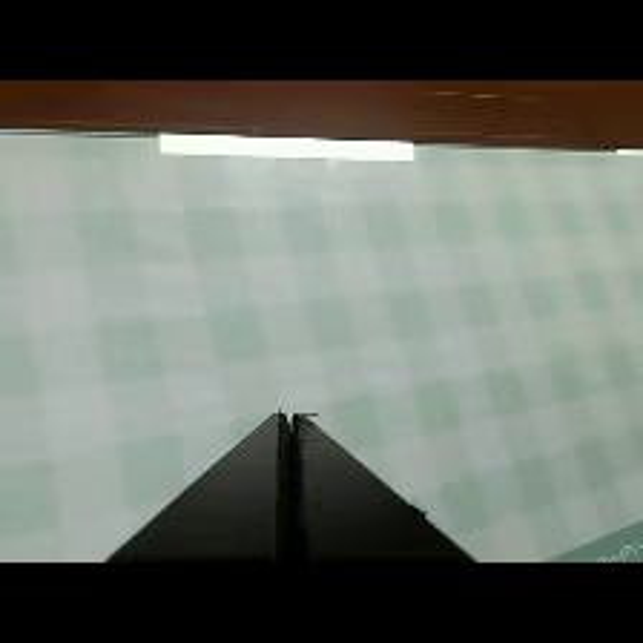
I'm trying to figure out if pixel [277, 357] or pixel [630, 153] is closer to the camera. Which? Pixel [277, 357]
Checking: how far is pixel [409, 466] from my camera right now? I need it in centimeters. 51.1 centimeters
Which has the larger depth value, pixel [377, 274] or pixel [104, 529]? Pixel [377, 274]
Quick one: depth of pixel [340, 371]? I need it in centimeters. 50.9 centimeters
